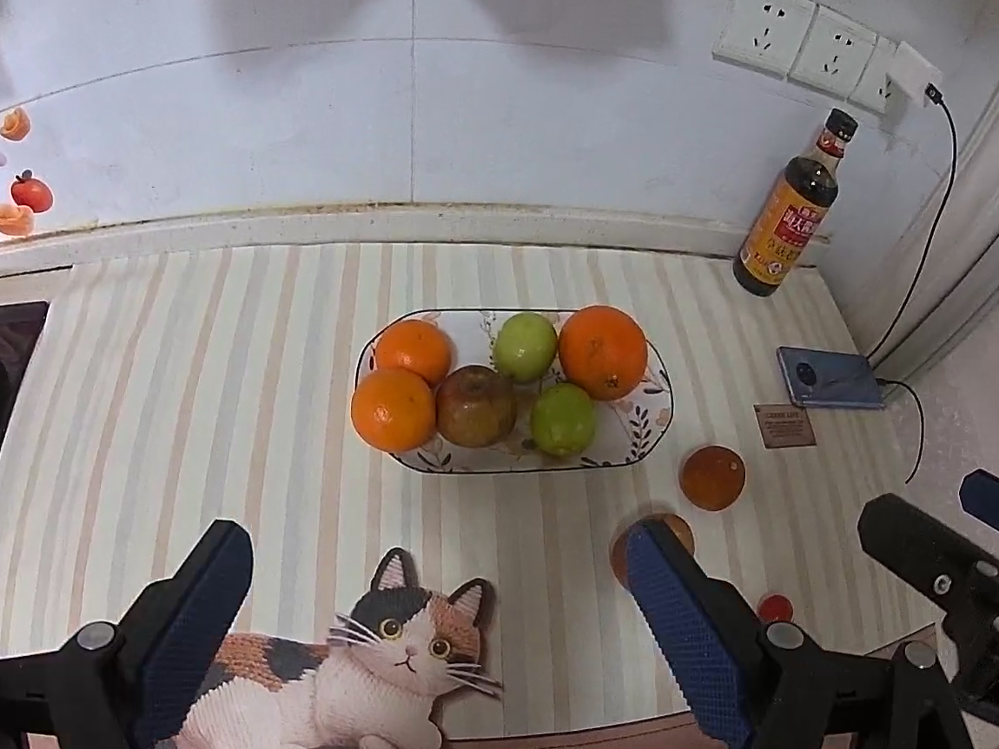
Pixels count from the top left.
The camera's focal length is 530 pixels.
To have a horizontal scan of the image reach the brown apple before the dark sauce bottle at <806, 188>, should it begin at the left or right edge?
left
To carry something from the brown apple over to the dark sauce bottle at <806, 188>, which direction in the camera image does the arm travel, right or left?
right
